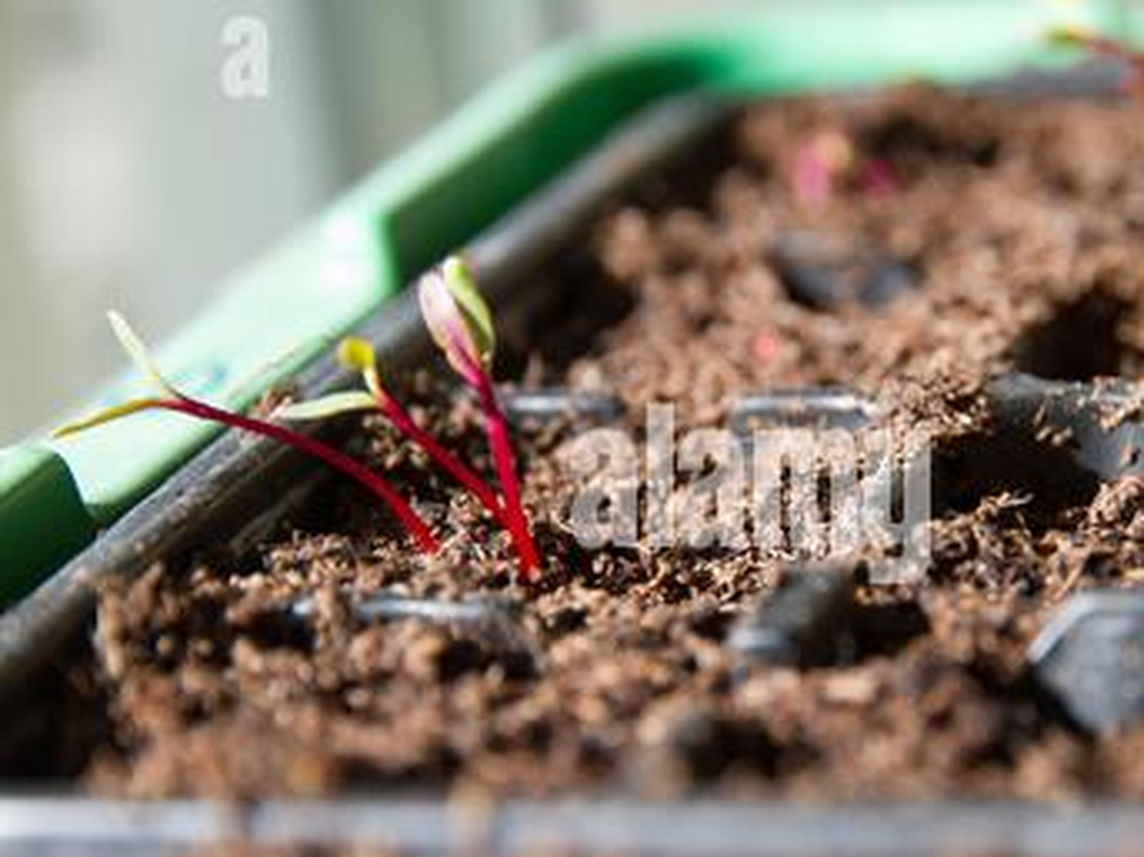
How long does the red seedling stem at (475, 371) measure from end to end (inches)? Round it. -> close to 1 inch
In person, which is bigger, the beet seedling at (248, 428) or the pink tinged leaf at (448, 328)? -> The bigger one is the beet seedling.
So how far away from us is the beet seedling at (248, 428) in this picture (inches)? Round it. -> The beet seedling at (248, 428) sits about 13 inches away.
